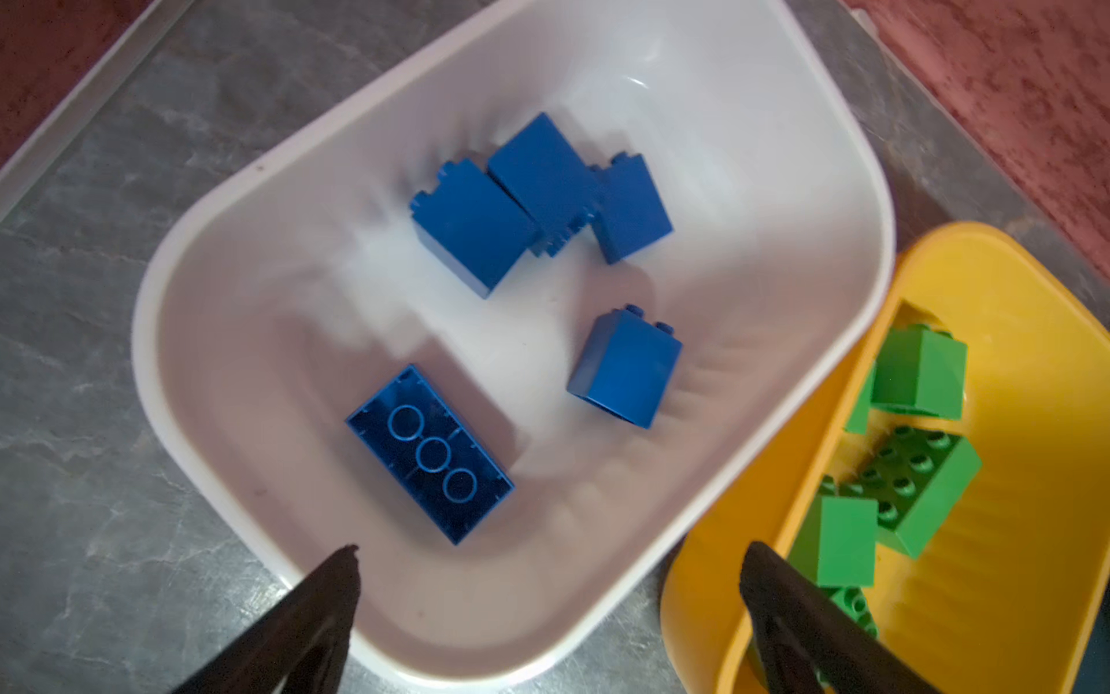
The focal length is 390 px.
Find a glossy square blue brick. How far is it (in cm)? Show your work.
Pixel: (476, 229)
Edges: (435, 191), (513, 264)
Apparent span = √((513 − 435)² + (264 − 191)²) = 107 px
Actual span ≈ 3.9 cm
Distance = focal length × actual span / apparent span = 390 × 3.9 / 107 = 14.2 cm
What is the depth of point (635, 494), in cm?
15.5
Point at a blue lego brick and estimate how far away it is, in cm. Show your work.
Pixel: (406, 423)
Edges: (378, 392), (484, 516)
Apparent span = √((484 − 378)² + (516 − 392)²) = 163 px
Actual span ≈ 6.4 cm
Distance = focal length × actual span / apparent span = 390 × 6.4 / 163 = 15.3 cm
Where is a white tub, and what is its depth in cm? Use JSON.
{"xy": [295, 295], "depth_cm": 15.8}
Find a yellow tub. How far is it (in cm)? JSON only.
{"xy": [984, 613], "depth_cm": 19.9}
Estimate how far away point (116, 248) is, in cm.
15.5
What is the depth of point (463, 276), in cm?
16.6
